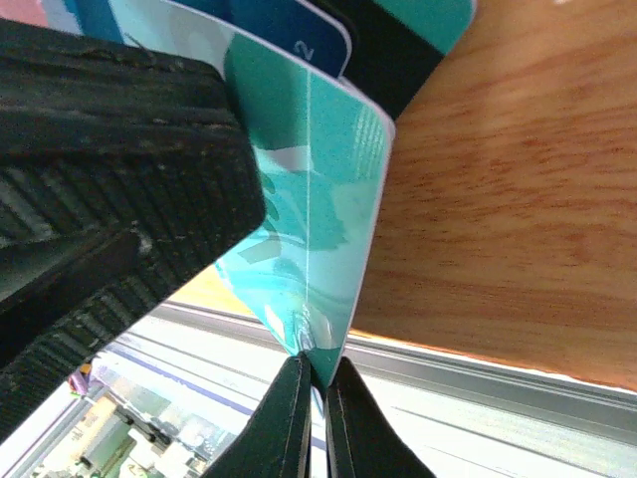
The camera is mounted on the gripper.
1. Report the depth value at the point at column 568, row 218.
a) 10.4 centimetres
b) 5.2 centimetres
b) 5.2 centimetres
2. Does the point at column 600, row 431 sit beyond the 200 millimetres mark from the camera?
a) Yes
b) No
b) No
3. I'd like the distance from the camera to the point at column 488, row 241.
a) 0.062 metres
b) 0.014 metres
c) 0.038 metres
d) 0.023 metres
a) 0.062 metres
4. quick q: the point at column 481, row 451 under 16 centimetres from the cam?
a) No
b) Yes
b) Yes
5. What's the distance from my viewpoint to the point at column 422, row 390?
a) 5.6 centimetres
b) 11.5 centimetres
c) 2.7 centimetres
b) 11.5 centimetres
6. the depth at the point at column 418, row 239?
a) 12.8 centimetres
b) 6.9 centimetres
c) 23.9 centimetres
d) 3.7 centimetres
b) 6.9 centimetres
